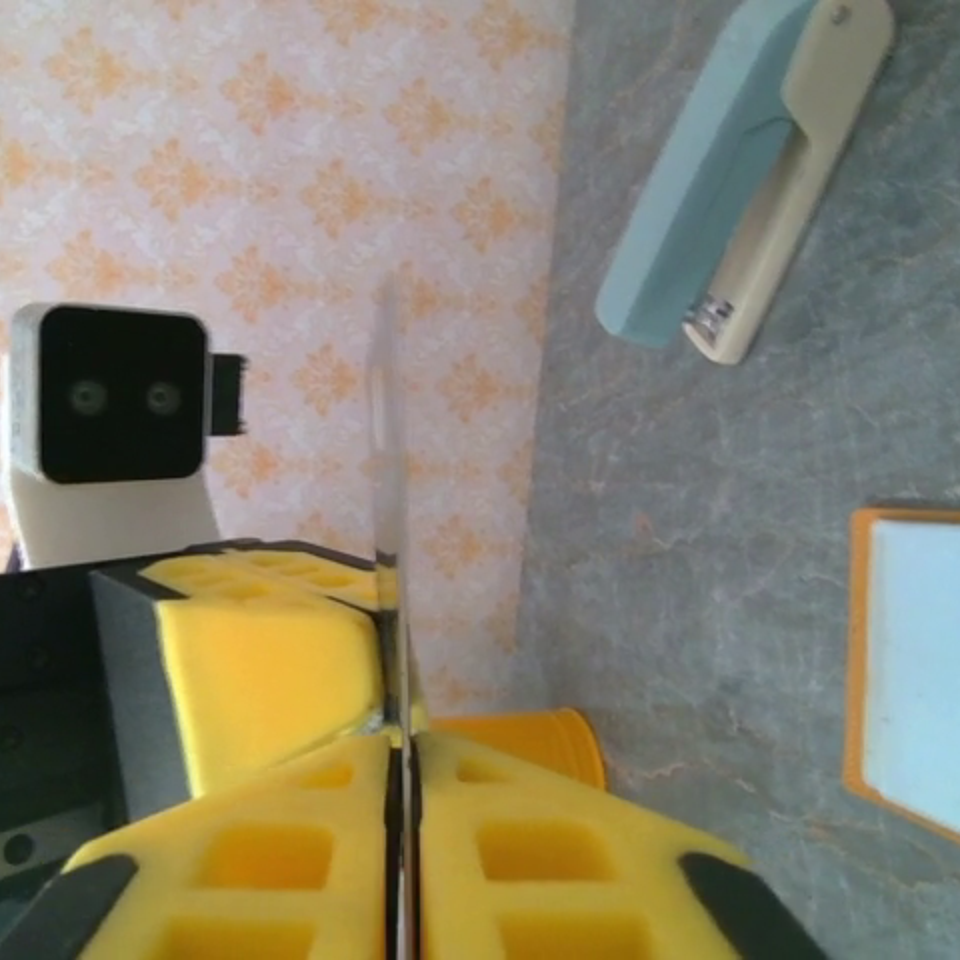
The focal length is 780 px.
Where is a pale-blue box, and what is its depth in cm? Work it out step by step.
Position in the image: (737, 169)
Edge pixels: (672, 130), (818, 199)
Size in the image = √((818 − 672)² + (199 − 130)²) = 161 px
Actual size ≈ 6.6 cm
Distance from the camera = focal length × actual size ÷ size in the image = 780 × 6.6 ÷ 161 = 32.0 cm
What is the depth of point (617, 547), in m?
0.475
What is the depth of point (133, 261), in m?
0.591
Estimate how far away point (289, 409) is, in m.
0.636
